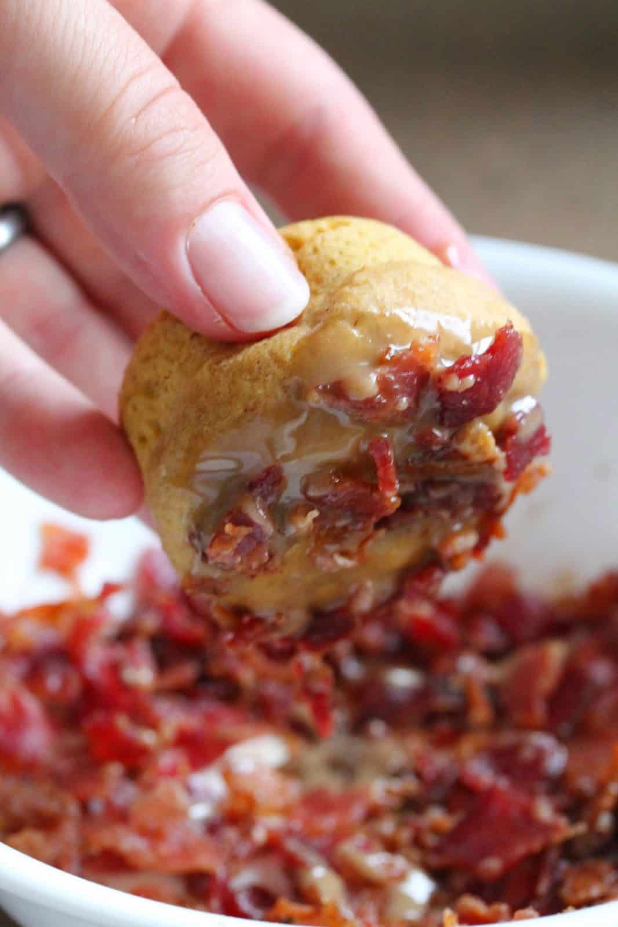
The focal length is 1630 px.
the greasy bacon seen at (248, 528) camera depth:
17 cm.
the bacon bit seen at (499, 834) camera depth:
22 cm.
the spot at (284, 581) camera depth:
19 cm.
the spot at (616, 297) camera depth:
25 cm.
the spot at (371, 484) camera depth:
17 cm.
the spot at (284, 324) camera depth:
17 cm.
